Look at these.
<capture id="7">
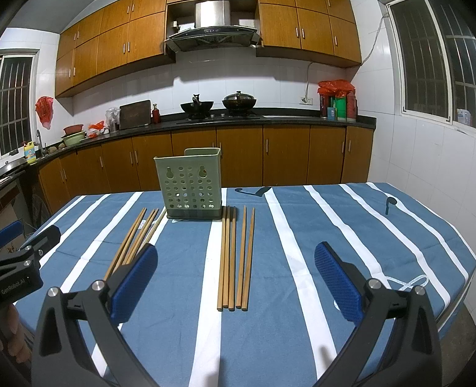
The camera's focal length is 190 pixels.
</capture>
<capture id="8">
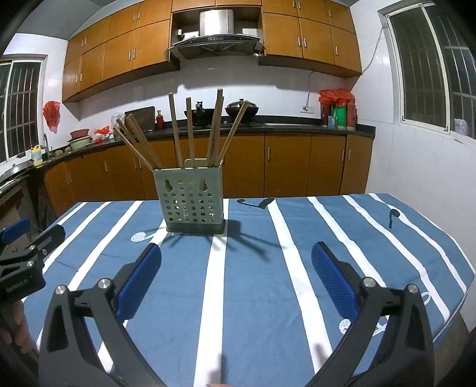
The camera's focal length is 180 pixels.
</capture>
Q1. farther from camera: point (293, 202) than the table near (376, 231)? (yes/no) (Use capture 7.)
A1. yes

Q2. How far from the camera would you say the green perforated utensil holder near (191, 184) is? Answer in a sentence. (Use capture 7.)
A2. Relative to the camera, the green perforated utensil holder near (191, 184) sits at a depth of 37.8 cm.

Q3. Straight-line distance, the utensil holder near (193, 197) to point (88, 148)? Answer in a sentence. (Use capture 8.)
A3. The segment joining the utensil holder near (193, 197) and point (88, 148) has a length of 188.8 cm.

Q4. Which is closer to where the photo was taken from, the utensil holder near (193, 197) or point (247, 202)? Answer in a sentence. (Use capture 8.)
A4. Weighing the utensil holder near (193, 197) against point (247, 202) for camera distance, the nearer is the utensil holder near (193, 197).

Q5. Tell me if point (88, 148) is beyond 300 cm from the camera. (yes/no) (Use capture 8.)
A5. no

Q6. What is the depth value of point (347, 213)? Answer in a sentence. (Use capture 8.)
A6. The range from the camera to point (347, 213) is 43.3 cm.

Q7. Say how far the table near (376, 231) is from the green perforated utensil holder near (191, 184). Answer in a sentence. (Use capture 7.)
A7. Taking depth into account, the table near (376, 231) and the green perforated utensil holder near (191, 184) are 41.6 cm apart.

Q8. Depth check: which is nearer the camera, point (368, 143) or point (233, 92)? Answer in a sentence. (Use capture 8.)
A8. Between point (368, 143) and point (233, 92), the one that comes first in depth is point (368, 143).

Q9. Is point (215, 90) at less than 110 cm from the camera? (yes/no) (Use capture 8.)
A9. no

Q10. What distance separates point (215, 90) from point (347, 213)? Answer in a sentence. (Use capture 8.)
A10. In the real scene, point (215, 90) and point (347, 213) are separated by 187.4 cm, point to point.

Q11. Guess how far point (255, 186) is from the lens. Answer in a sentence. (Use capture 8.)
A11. Along the camera's viewing axis, point (255, 186) is 163.2 cm out.

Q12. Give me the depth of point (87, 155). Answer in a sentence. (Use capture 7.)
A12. In camera coordinates, point (87, 155) has a depth of 145.6 cm.

